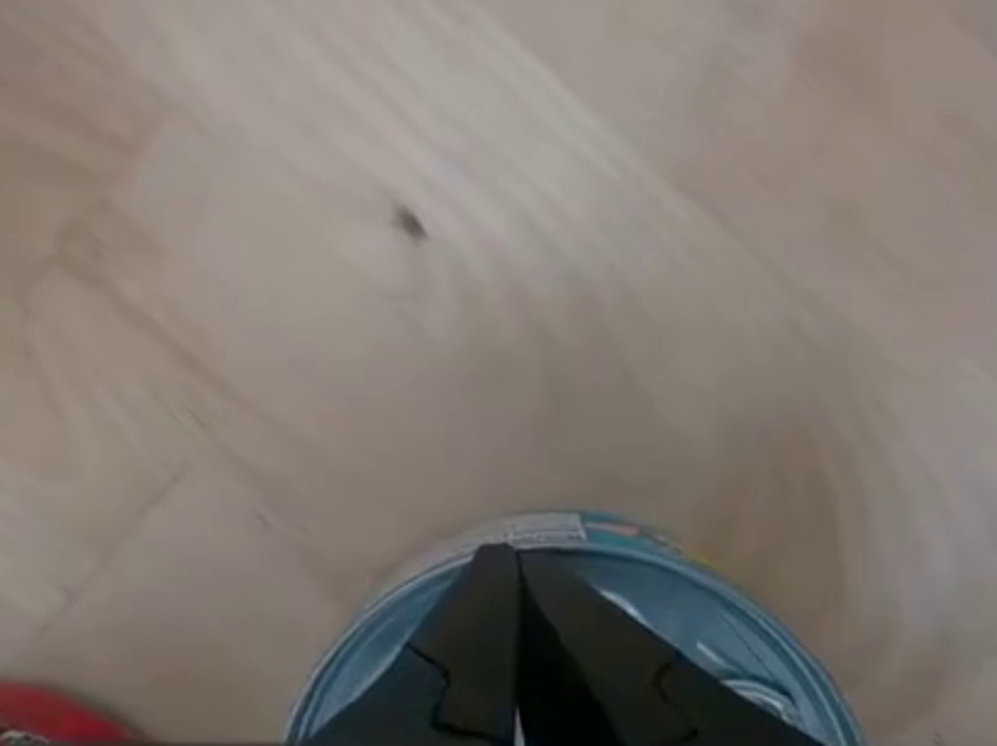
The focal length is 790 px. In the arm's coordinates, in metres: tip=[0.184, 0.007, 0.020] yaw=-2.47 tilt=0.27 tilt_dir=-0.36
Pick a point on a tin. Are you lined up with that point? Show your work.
Tin: pixel (737, 610)
Going straight down, the gripper lands at: (532, 529)
Gap right in the picture ≈ 0.033 m
Gap up in the picture ≈ -0.010 m
Picture right, in the arm's axes = (cos(yaw), sin(yaw)) = (cos(-2.47), sin(-2.47)) = (-0.783, -0.622)
Picture up, in the arm's axes = (-sin(yaw), cos(yaw)) = (0.622, -0.783)
Move = gap right * picture right + gap up * picture up = 0.033 * (-0.783, -0.622) + (-0.010) * (0.622, -0.783) = (-0.032, -0.013) m
New position = tip + move = (0.184, 0.007) + (-0.032, -0.013) = (0.152, -0.006) m
Length of the move = sqrt((-0.032)^2 + (-0.013)^2) = 0.035 m
Lined up (within 0.02 m)? 0.035 >= 0.02, so no
